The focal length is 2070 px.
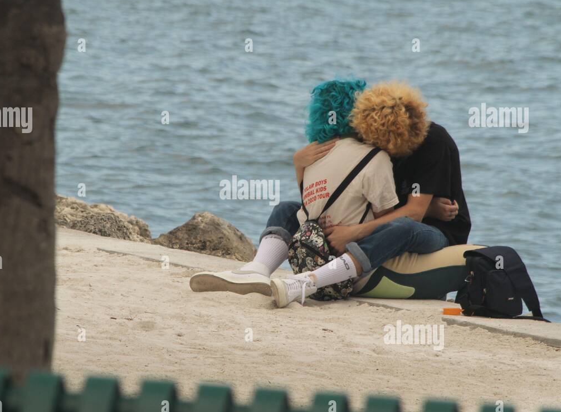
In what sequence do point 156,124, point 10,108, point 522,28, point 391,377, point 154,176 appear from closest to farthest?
point 10,108 → point 391,377 → point 154,176 → point 156,124 → point 522,28

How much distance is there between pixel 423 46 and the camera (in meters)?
50.0

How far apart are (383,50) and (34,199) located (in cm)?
4324

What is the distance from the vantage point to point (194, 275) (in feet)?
40.8

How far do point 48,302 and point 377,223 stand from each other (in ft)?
20.5

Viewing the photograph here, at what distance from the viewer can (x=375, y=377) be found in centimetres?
944

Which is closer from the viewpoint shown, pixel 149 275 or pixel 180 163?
pixel 149 275

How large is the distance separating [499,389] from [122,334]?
2.31m

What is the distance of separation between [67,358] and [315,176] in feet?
10.1

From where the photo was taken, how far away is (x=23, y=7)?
5.75m

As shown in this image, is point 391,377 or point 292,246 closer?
point 391,377

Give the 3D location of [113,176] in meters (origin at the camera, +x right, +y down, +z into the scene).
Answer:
(-2.36, -0.41, 29.17)

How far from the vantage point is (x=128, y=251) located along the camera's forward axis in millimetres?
14976

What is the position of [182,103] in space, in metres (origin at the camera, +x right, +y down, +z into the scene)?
(-1.81, -1.89, 38.27)

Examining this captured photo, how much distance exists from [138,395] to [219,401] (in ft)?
0.86

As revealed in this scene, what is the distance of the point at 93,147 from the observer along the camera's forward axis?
108 ft

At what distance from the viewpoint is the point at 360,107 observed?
39.5 feet

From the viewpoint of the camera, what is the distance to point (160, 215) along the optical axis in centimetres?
2493

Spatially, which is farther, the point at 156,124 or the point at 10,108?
the point at 156,124

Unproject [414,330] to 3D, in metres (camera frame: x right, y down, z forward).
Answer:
(0.72, 0.67, 11.16)

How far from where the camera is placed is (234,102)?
127 ft

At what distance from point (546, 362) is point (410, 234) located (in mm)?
1983

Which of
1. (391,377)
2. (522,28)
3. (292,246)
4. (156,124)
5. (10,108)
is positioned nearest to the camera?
(10,108)
